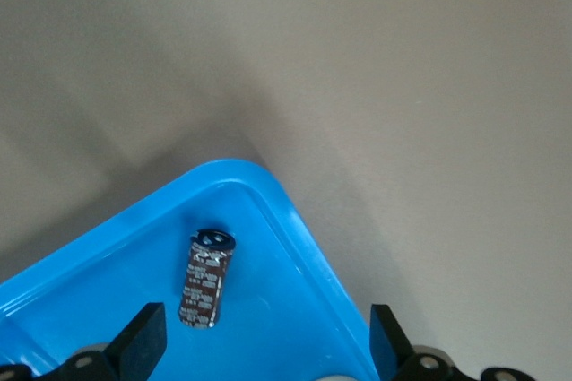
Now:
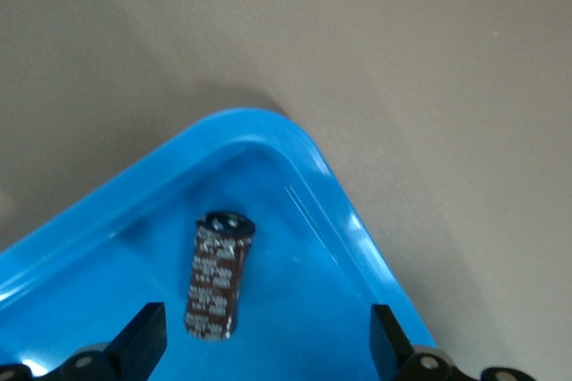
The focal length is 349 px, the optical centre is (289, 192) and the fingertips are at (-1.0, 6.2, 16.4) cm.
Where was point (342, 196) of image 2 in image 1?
[302, 225]
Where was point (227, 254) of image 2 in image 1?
[214, 263]
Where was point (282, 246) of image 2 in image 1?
[257, 255]
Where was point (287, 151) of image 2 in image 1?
[261, 190]
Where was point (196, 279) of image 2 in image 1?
[189, 281]
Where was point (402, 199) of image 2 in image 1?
[350, 222]
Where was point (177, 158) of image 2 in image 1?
[177, 194]
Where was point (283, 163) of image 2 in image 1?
[259, 198]
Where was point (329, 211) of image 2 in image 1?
[292, 234]
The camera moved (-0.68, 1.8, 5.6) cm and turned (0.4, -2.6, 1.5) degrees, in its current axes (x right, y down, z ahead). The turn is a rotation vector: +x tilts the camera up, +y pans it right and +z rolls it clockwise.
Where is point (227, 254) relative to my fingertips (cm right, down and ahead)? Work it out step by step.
In image 1: (214, 263)
Lens distortion: small
Without the rotation = (214, 263) rotated by (-0.4, 2.6, -1.5) degrees = (232, 267)
Shift in y = 267 - 254 = 13 px
Pixels from centre = 267 - 192 = 75 px
Depth = (focal length * move down - pixels from centre * move ahead) / shift = (349 * 1.8 - 75 * 5.6) / 13 = (628.2 - 420) / 13 = 208.2 / 13 = 16.0 cm
Right of the camera = (x - centre x) * depth / focal length = (227 - 289) * 16.0 / 349 = -2.8 cm
Down from the camera = (y - centre y) * depth / focal length = (254 - 192) * 16.0 / 349 = 2.8 cm
Offset = (right, down, depth) - fingertips = (-2.8, 2.8, 16.0) - (-1.0, 6.2, 16.4) = (-1.8, -3.4, -0.4) cm
Between the fingers? no
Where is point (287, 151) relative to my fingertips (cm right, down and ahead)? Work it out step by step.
In image 1: (261, 190)
Lens distortion: small
Without the rotation = (261, 190) rotated by (-0.4, 2.6, -1.5) degrees = (277, 193)
Shift in y = 193 - 151 = 42 px
Pixels from centre = 193 - 192 = 1 px
Depth = (focal length * move down - pixels from centre * move ahead) / shift = (349 * 1.8 - 1 * 5.6) / 42 = (628.2 - 5.6) / 42 = 622.6 / 42 = 14.8 cm
Right of the camera = (x - centre x) * depth / focal length = (287 - 289) * 14.8 / 349 = -0.1 cm
Down from the camera = (y - centre y) * depth / focal length = (151 - 192) * 14.8 / 349 = -1.7 cm
Offset = (right, down, depth) - fingertips = (-0.1, -1.7, 14.8) - (-1.0, 6.2, 16.4) = (0.9, -7.9, -1.6) cm
Between the fingers? no
